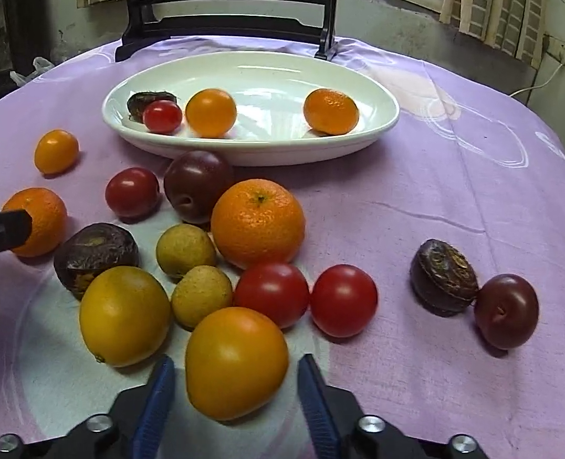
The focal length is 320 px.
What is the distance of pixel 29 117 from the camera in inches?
11.41

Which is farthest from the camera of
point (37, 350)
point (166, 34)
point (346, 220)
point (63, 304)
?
point (166, 34)

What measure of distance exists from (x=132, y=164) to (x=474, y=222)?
0.256 metres

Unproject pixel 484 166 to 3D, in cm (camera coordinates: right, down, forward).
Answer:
(20.1, -7.0, 27.3)

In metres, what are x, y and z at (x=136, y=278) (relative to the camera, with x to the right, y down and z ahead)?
(-0.055, 0.018, 0.113)

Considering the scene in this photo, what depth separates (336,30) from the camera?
95.6 cm

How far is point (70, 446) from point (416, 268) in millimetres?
161

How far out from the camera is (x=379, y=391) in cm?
12.0

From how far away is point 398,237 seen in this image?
190 mm

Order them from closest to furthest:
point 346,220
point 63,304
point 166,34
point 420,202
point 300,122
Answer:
point 63,304
point 346,220
point 420,202
point 300,122
point 166,34

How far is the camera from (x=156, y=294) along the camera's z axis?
114mm

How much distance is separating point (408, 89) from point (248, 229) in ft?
1.187

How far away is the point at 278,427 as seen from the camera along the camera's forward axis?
0.107m

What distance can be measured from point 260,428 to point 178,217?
126 millimetres

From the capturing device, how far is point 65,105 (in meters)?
0.307

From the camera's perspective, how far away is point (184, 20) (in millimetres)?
472

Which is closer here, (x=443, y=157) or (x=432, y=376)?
(x=432, y=376)

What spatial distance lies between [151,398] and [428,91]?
1.517ft

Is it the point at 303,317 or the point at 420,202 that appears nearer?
the point at 303,317

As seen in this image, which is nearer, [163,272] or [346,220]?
[163,272]

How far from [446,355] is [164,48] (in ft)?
2.001

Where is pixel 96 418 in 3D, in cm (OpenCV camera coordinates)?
(-4.7, 4.8, 6.3)

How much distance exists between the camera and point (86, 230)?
5.57 inches
